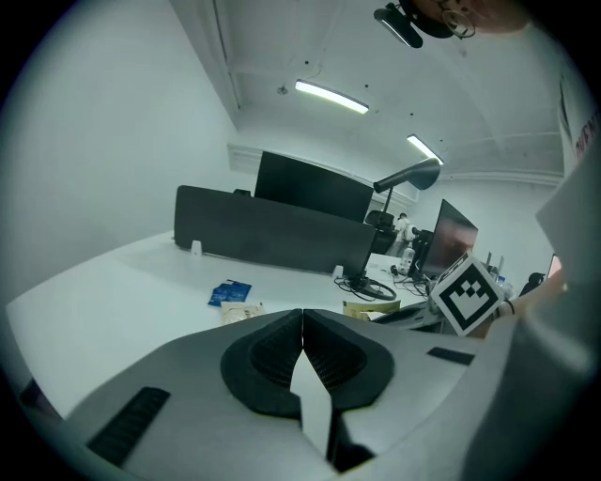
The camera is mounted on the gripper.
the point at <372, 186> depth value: 3063 millimeters
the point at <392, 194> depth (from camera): 3270 millimeters
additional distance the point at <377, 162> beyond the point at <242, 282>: 2735 millimeters
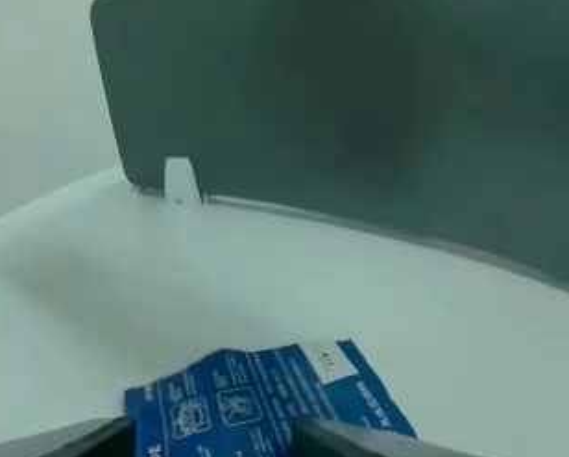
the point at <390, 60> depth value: 191 millimeters
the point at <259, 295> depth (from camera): 182 millimeters
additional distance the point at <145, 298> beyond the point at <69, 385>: 68 millimeters
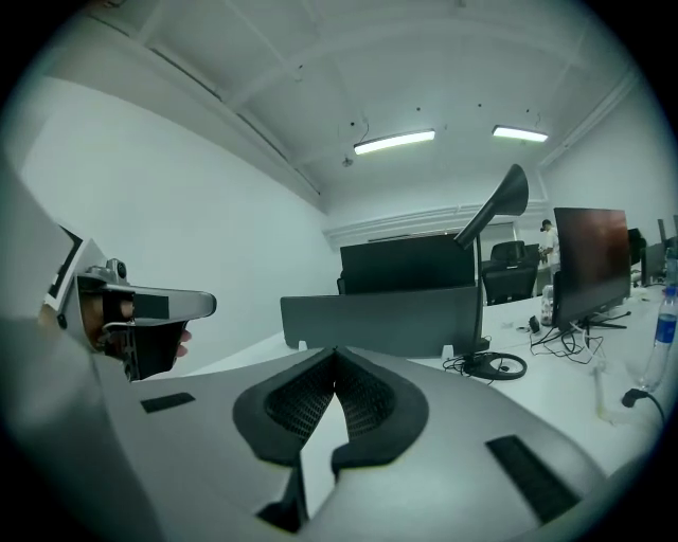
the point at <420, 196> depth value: 2881 millimeters
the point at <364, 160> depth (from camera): 2880 millimeters
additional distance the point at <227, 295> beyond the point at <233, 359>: 693 millimeters
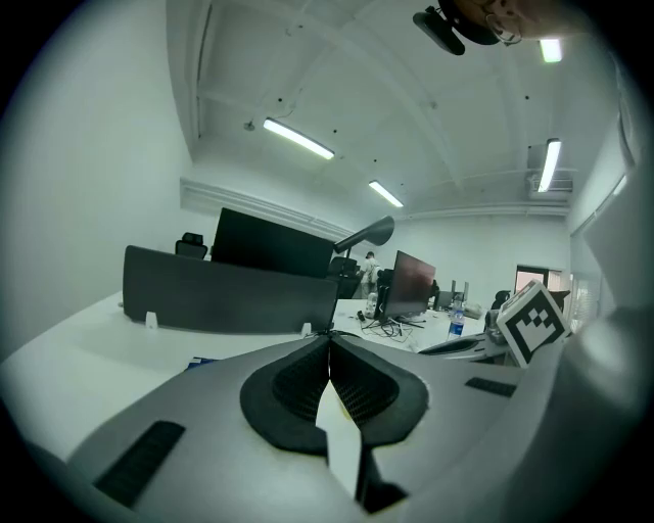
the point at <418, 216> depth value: 3717 millimeters
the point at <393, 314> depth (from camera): 796 millimeters
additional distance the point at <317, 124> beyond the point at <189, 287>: 1768 millimeters
